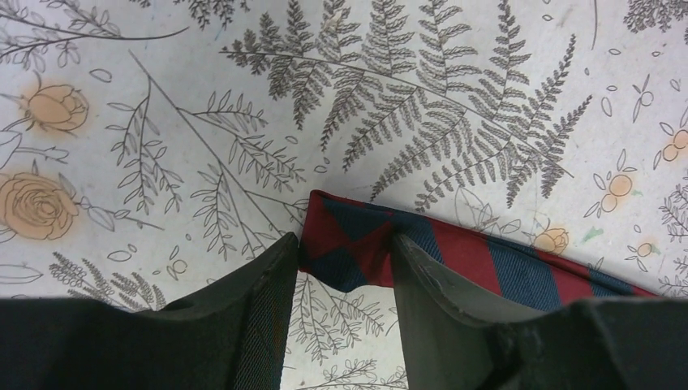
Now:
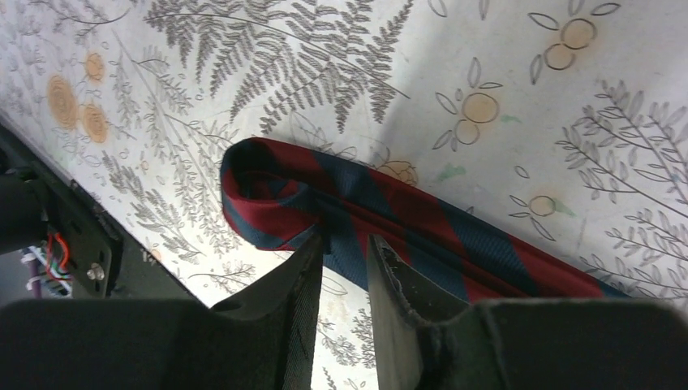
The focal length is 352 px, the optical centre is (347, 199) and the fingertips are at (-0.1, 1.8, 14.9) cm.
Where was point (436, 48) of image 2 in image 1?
[600, 139]
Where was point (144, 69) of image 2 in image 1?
[207, 123]
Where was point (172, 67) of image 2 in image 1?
[273, 126]
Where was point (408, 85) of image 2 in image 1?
[574, 167]
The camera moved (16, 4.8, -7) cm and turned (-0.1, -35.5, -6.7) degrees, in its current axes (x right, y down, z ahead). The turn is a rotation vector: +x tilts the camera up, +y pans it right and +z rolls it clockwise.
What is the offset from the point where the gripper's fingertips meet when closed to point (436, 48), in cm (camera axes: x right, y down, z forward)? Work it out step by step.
Match in image 1: (600, 139)
Lens distortion: small
Without the rotation = (600, 139) rotated by (0.1, 35.5, 6.7) degrees = (1406, 148)
Parallax in x = 1406 − 436 = 970 px
Pixels from centre = 1406 − 347 = 1059 px
Depth = (focal length × move right − pixels from centre × move ahead) / parallax = (352 × 16 − 1059 × (-7)) / 970 = (5632 − (-7413)) / 970 = 13045 / 970 = 13.4 cm
Right of the camera = (x − centre x) × depth / focal length = (436 − 347) × 13.4 / 352 = 3.4 cm
Down from the camera = (y − centre y) × depth / focal length = (48 − 199) × 13.4 / 352 = -5.7 cm
From the fingertips = (right, down, depth) − fingertips = (3.4, -5.7, 13.4) − (-0.1, 1.8, 14.9) = (3.5, -7.5, -1.5) cm
Would closing now pinch that exact spot? no
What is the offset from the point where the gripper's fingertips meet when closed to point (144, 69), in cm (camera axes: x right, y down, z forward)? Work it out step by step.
Match in image 1: (207, 123)
Lens distortion: small
Without the rotation = (207, 123) rotated by (0.1, 35.5, 6.7) degrees = (443, 123)
Parallax in x = 443 − 144 = 299 px
Pixels from centre = 443 − 347 = 96 px
Depth = (focal length × move right − pixels from centre × move ahead) / parallax = (352 × 16 − 96 × (-7)) / 299 = (5632 − (-672)) / 299 = 6304 / 299 = 21.1 cm
Right of the camera ≈ -12.3 cm
Down from the camera ≈ -7.9 cm
From the fingertips = (right, down, depth) − fingertips = (-12.3, -7.9, 21.1) − (-0.1, 1.8, 14.9) = (-12.2, -9.7, 6.2) cm
Would closing now pinch that exact spot? no
